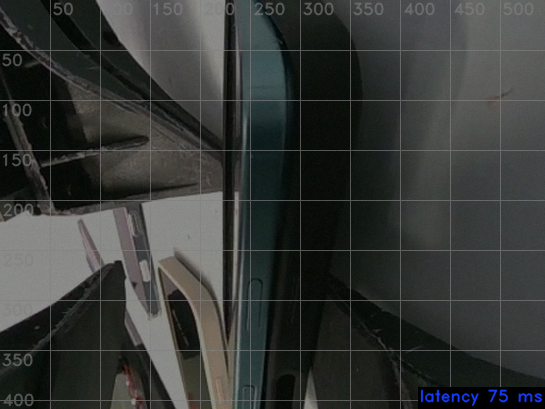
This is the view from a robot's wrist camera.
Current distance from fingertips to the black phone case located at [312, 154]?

7 centimeters

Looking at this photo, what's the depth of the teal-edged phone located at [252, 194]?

10 centimeters

